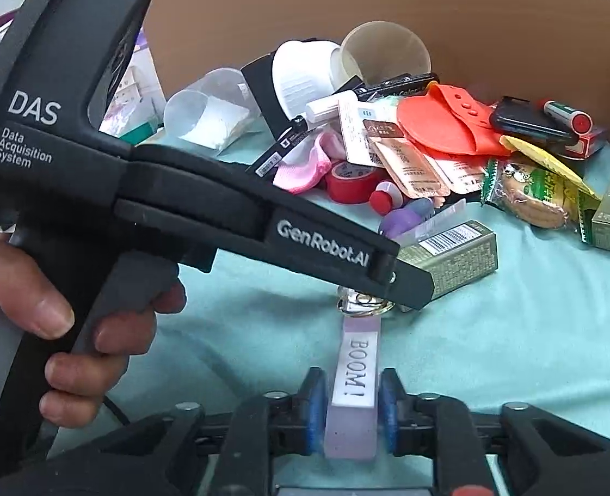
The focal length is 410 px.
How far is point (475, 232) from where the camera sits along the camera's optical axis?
200 millimetres

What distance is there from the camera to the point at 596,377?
5.33 inches

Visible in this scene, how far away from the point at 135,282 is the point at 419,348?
0.125 metres

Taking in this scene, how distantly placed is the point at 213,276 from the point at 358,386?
162mm

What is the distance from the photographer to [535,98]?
13.48 inches

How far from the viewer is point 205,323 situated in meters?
0.220

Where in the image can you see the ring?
(364, 301)

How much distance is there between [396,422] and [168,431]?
53 mm

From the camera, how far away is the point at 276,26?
1.476 ft

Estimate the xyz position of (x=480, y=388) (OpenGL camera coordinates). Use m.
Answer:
(0.073, -0.058, -0.151)

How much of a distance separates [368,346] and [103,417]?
0.465ft

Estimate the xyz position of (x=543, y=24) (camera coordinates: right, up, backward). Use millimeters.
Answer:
(215, 220, -293)

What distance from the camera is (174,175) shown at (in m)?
0.098

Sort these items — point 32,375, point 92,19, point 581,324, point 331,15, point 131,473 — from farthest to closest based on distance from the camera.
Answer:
point 331,15, point 581,324, point 32,375, point 92,19, point 131,473

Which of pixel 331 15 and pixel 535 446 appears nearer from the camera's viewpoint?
pixel 535 446

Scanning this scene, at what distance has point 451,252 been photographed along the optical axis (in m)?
0.190

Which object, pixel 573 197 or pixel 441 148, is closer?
pixel 573 197

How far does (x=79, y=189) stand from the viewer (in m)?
0.094
